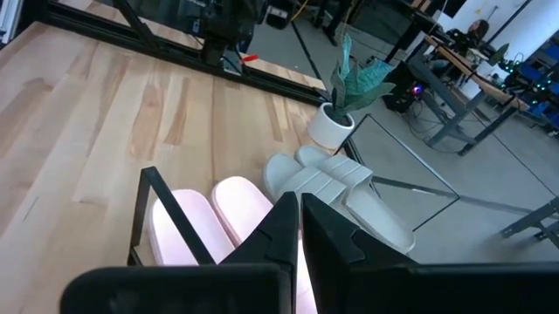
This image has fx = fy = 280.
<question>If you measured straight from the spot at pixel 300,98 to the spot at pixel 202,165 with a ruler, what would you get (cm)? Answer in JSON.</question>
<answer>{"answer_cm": 42.4}</answer>
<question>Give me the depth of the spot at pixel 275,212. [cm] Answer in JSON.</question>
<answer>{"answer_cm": 8.6}</answer>
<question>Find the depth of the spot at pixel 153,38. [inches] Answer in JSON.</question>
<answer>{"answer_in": 25.9}</answer>
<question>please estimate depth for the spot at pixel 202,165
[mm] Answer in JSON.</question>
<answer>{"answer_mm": 505}</answer>
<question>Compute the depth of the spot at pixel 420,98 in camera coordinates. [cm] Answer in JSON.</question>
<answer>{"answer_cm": 354.1}</answer>
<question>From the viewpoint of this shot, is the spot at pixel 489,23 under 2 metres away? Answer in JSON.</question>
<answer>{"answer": false}</answer>
